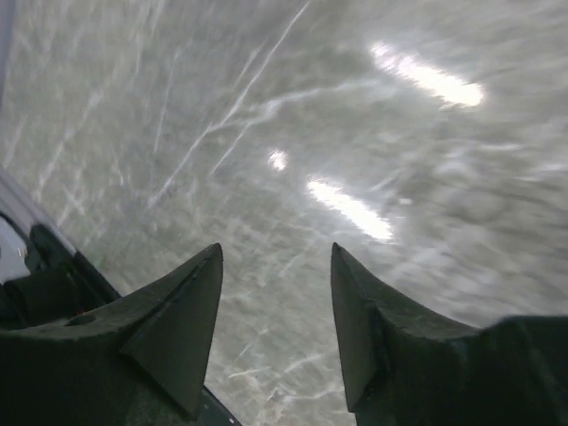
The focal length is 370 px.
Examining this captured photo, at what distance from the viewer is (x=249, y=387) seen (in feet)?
1.085

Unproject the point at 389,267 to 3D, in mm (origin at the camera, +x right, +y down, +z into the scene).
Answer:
(71, 37, 251)

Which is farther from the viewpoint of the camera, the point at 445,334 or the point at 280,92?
the point at 280,92

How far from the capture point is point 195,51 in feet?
1.024

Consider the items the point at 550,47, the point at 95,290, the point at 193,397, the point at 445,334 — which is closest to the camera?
the point at 445,334

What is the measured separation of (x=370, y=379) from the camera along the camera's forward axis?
76 mm

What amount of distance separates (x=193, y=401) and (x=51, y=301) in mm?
376

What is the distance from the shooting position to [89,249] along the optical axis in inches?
16.94

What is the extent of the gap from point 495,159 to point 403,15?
0.104 metres

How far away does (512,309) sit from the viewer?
0.215 m

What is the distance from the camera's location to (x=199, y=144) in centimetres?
32.3

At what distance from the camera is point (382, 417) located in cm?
7.1

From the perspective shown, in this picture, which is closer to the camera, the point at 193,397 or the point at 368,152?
the point at 193,397

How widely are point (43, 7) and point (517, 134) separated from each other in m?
0.494

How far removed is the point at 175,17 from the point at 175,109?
78 mm

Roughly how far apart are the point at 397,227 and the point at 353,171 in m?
0.048

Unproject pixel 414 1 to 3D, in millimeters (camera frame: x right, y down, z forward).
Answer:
(79, -128, 220)

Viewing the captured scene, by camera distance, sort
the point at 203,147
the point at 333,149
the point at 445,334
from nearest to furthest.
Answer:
the point at 445,334, the point at 333,149, the point at 203,147

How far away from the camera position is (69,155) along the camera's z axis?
428 millimetres

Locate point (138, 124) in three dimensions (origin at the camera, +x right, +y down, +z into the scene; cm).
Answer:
(-14.1, -8.6, 36.0)

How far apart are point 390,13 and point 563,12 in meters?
0.091

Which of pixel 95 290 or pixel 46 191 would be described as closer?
pixel 95 290

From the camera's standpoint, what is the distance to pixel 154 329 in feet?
0.256
